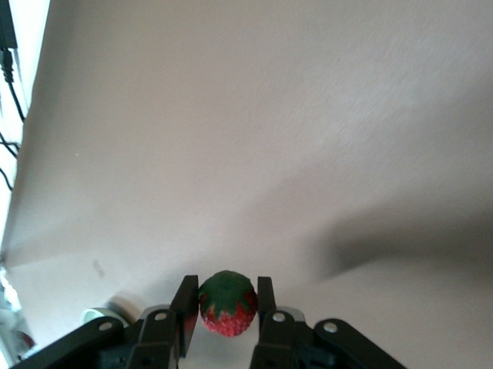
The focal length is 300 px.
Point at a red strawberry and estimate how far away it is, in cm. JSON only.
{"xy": [228, 296], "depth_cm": 14.2}
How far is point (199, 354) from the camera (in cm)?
34.8
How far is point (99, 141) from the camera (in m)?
0.37
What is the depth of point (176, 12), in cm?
24.2
